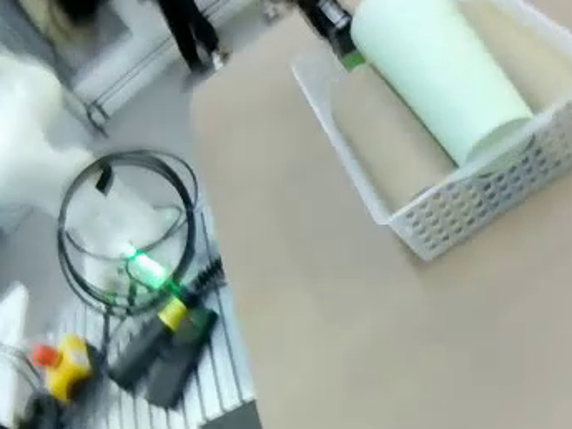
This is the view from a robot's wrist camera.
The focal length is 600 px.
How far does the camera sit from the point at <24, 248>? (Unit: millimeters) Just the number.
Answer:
3881
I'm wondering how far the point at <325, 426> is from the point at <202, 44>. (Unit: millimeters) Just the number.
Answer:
3427
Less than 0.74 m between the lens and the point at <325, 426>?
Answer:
Yes
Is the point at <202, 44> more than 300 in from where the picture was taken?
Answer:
No
